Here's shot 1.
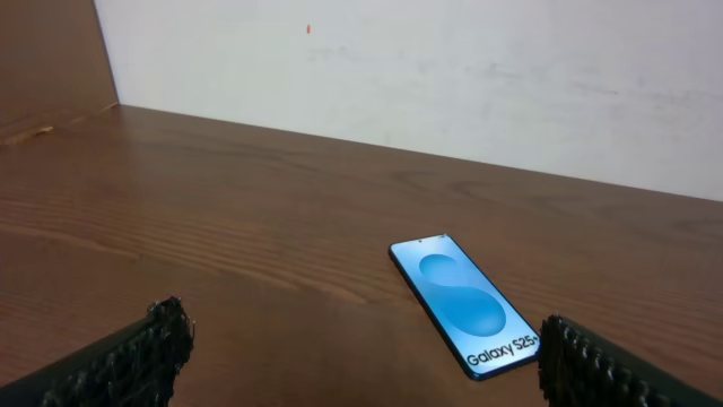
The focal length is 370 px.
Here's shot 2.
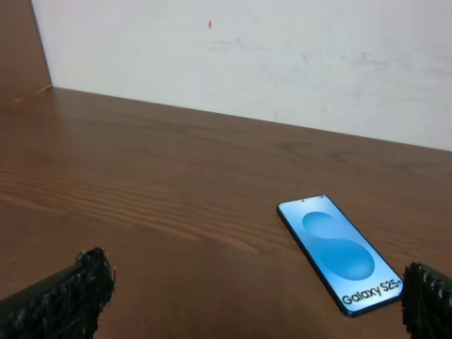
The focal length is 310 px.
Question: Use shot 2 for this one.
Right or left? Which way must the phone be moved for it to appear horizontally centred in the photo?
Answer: Left

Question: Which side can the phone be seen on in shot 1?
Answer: Right

